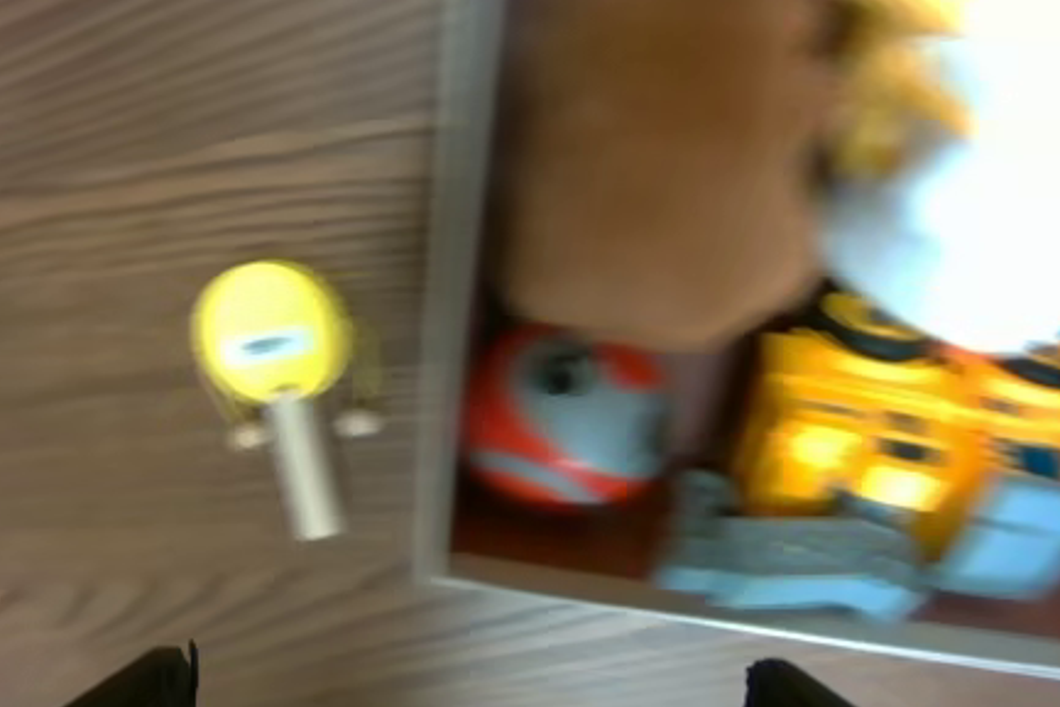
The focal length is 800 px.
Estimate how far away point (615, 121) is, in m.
0.17
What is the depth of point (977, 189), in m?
0.17
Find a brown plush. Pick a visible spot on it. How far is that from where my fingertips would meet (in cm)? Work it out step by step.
Where the fingertips would meet: at (467, 687), depth ≈ 9.5 cm
Brown plush: at (669, 84), depth ≈ 16.1 cm
Ahead = object depth - fingertip depth = 16.1 - 9.5 = 6.6 cm
Right of the fingertips ≈ 4.1 cm
Down from the fingertips ≈ -9.9 cm
Total distance = √(ahead² + right² + down²) = √(6.6² + 4.1² + (-9.9)²) = 12.6 cm
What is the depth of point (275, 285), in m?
0.26
